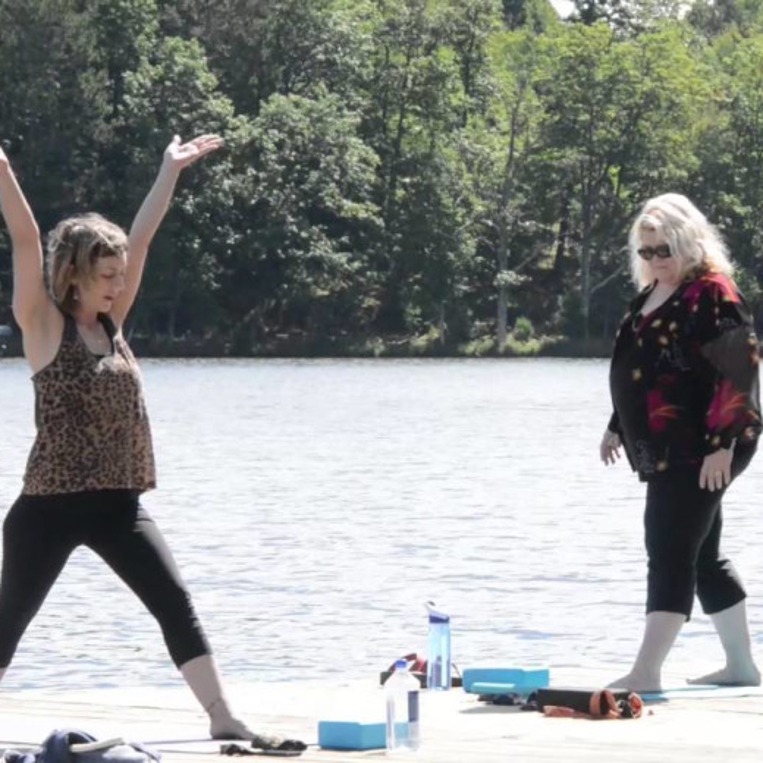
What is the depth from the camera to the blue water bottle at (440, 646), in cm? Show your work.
Edges: (433, 602), (431, 689)
True size across the view: about 33.0 cm
Size in pixels = sqrt((433 - 431)^2 + (689 - 602)^2) = 87 px
Focal length: about 4390 px
Depth = focal length * true size / size in pixels = 4390 * 33.0 / 87 = 1665.2 cm
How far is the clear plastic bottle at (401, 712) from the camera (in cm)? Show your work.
Edges: (401, 663), (405, 749)
True size across the view: about 26.7 cm
Size in pixels = sqrt((405 - 401)^2 + (749 - 663)^2) = 86 px
Depth = focal length * true size / size in pixels = 4390 * 26.7 / 86 = 1362.9 cm
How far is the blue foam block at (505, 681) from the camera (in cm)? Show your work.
Edges: (461, 680), (550, 682)
True size across the view: about 32.6 cm
Size in pixels = sqrt((550 - 461)^2 + (682 - 680)^2) = 89 px
Depth = focal length * true size / size in pixels = 4390 * 32.6 / 89 = 1608.0 cm
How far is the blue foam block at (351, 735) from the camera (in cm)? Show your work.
Edges: (317, 735), (386, 735)
True size across the view: about 21.4 cm
Size in pixels = 386 - 317 = 69 px
Depth = focal length * true size / size in pixels = 4390 * 21.4 / 69 = 1361.5 cm
